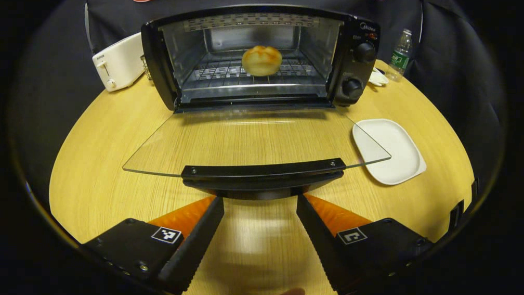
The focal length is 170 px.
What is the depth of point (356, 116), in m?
0.267
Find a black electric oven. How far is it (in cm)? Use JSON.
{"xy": [356, 64], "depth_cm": 19.8}
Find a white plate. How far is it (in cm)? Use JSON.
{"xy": [390, 146], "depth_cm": 21.0}
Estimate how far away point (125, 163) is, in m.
0.191
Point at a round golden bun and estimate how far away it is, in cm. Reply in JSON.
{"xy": [261, 60], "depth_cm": 24.6}
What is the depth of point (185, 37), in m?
0.233
